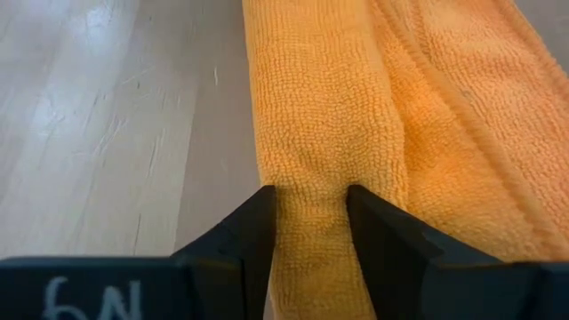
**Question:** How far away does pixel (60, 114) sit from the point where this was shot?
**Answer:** It's about 150 mm away.

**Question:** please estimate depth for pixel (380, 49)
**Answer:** I'd estimate 140 mm.

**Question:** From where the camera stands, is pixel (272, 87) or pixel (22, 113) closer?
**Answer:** Pixel (272, 87), by the look of it.

